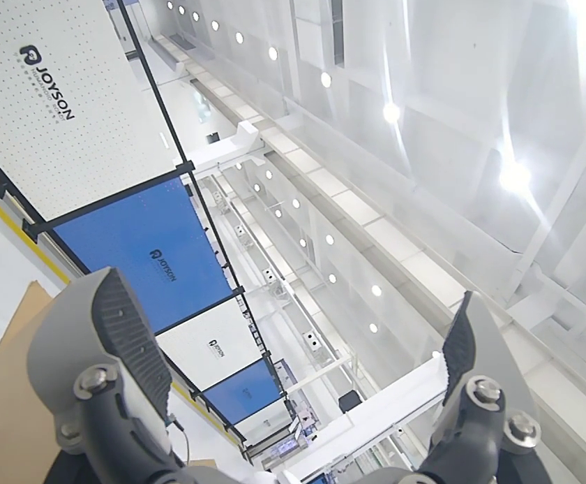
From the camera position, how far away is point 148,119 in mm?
2210

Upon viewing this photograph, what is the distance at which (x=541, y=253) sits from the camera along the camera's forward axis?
5869mm

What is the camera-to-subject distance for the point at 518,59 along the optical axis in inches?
197.85

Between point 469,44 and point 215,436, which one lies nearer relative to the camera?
point 215,436

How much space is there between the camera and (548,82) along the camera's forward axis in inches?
189.05

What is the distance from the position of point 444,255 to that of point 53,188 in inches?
295.17

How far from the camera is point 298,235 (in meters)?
10.647

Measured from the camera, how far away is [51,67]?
184.0cm

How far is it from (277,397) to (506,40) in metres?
6.649

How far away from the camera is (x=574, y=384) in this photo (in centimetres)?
528.7

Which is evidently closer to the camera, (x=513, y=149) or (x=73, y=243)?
(x=73, y=243)

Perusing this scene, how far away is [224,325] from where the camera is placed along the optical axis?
12.238 feet

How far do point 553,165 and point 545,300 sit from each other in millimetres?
2572

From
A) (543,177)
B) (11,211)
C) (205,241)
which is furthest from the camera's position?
(543,177)

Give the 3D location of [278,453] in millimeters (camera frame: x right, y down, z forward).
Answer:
(-329, 4613, 6788)

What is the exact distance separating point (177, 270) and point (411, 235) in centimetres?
631.9

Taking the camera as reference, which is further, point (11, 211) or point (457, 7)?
point (457, 7)

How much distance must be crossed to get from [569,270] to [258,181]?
28.973 feet

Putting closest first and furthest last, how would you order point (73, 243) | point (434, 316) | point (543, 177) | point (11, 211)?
point (11, 211) → point (73, 243) → point (543, 177) → point (434, 316)

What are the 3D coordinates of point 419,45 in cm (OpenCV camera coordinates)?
(231.5, -359.9, 634.7)

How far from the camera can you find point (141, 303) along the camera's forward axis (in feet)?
9.944

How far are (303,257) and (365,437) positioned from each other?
17.674ft

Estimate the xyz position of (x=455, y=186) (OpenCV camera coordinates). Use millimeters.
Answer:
(3335, -1139, 6906)
